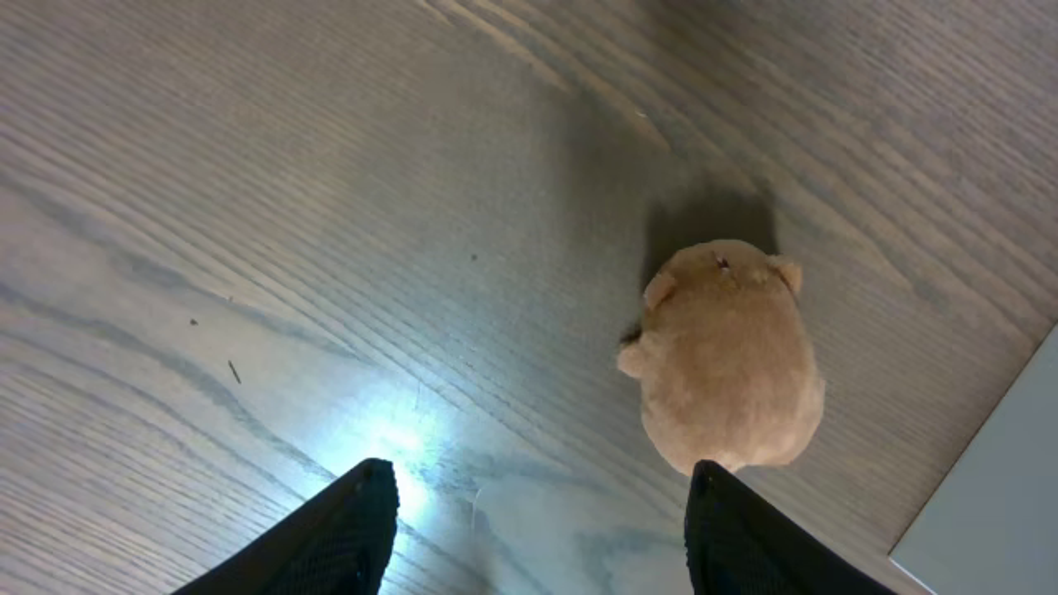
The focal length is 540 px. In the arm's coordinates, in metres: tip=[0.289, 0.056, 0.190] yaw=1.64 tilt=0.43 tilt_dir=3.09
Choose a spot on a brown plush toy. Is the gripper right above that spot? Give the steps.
Brown plush toy: at (718, 357)
Where the gripper would land: (510, 349)
Offset right in the image ≈ 0.084 m
Offset up in the image ≈ 0.007 m
Image right, in the arm's axes = (cos(yaw), sin(yaw)) = (cos(1.64), sin(1.64)) = (-0.069, 0.998)
Image up, in the arm's axes = (-sin(yaw), cos(yaw)) = (-0.998, -0.069)
Move = offset right × image right + offset up × image up = 0.084 × (-0.069, 0.998) + 0.007 × (-0.998, -0.069) = (-0.013, 0.083) m
New position = tip + move = (0.289, 0.056) + (-0.013, 0.083) = (0.276, 0.139) m
Length of the move = √((-0.013)² + 0.083²) = 0.084 m
Lined up (within 0.02 m)? 0.084 ≥ 0.02, so no
